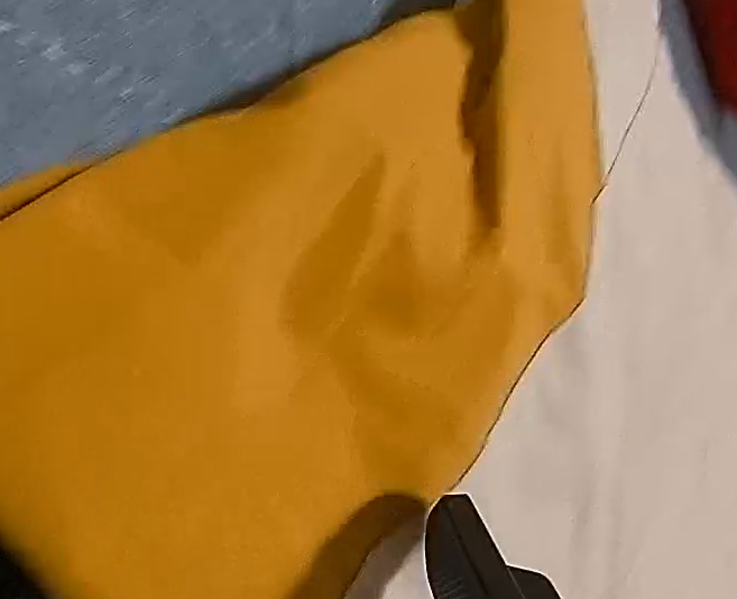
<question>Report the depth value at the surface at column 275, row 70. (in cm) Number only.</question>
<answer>15.6</answer>
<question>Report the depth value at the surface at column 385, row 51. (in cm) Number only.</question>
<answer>14.2</answer>
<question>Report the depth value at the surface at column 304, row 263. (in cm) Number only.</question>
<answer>11.9</answer>
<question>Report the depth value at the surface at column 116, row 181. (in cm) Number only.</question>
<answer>10.0</answer>
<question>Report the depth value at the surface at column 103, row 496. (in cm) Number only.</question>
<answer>9.1</answer>
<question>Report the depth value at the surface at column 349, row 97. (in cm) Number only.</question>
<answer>13.1</answer>
